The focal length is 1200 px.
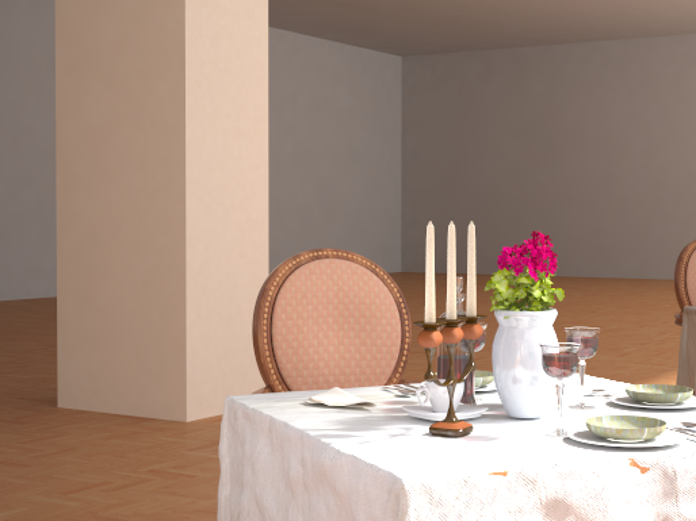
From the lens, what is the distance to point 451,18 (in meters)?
17.9

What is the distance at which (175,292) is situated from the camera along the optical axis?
597 centimetres

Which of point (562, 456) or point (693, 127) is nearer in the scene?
point (562, 456)

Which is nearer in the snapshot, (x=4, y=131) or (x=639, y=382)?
(x=639, y=382)

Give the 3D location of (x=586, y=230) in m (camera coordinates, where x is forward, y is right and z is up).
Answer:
(20.29, 4.08, 0.51)

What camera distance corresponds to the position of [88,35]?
20.5 ft

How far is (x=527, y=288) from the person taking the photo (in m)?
1.91

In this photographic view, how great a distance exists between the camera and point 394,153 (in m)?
22.1

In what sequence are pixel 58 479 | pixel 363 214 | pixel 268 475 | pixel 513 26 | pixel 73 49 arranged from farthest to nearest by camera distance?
1. pixel 363 214
2. pixel 513 26
3. pixel 73 49
4. pixel 58 479
5. pixel 268 475

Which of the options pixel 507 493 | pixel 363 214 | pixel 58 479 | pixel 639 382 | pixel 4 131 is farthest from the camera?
pixel 363 214

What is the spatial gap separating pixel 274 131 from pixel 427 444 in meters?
17.5

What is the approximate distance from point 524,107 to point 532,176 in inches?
48.1

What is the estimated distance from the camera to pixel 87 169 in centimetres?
628

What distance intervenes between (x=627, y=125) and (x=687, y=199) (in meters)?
1.62

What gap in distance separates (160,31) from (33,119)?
31.3ft

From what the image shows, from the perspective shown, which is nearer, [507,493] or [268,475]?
[507,493]

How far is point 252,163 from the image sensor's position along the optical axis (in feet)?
20.8

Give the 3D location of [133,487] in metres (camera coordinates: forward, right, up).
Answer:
(4.52, -0.79, -0.84)

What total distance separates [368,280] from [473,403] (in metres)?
0.87

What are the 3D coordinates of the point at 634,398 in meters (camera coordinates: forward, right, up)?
(2.05, 0.49, -0.24)

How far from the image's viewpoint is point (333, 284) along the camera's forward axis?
2.81 meters

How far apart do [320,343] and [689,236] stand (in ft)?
57.3

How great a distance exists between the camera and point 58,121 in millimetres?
6385
